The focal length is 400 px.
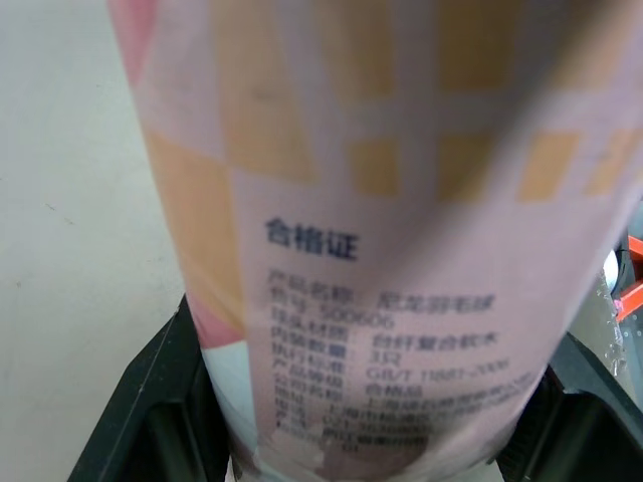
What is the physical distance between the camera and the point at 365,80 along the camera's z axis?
4.1 cm

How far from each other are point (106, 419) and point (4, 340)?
7.7cm

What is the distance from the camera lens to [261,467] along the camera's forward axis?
6.4 centimetres

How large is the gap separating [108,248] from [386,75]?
112 mm

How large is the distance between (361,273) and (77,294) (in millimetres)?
104

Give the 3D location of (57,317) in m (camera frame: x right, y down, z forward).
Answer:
(-0.078, 0.022, 0.114)

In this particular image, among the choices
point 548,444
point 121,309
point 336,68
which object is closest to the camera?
point 336,68

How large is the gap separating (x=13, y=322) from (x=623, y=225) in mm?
147

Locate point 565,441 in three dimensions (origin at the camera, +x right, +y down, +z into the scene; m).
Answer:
(0.038, 0.031, 0.061)

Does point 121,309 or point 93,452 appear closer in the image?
point 93,452

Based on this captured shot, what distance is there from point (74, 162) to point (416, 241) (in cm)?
12.6

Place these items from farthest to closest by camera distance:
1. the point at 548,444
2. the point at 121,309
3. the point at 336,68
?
1. the point at 121,309
2. the point at 548,444
3. the point at 336,68

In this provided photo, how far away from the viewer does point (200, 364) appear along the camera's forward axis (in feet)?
0.206

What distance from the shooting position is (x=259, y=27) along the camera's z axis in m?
0.041

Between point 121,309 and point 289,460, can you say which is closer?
point 289,460

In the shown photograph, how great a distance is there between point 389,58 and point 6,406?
0.129 metres

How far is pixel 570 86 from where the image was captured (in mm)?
43

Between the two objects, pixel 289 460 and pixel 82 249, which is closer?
pixel 289 460

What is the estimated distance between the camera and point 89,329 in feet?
0.374

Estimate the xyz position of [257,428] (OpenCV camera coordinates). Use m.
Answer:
(-0.010, 0.029, 0.060)

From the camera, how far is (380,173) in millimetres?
44

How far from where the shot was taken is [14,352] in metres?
0.109

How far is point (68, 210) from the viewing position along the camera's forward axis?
123 mm
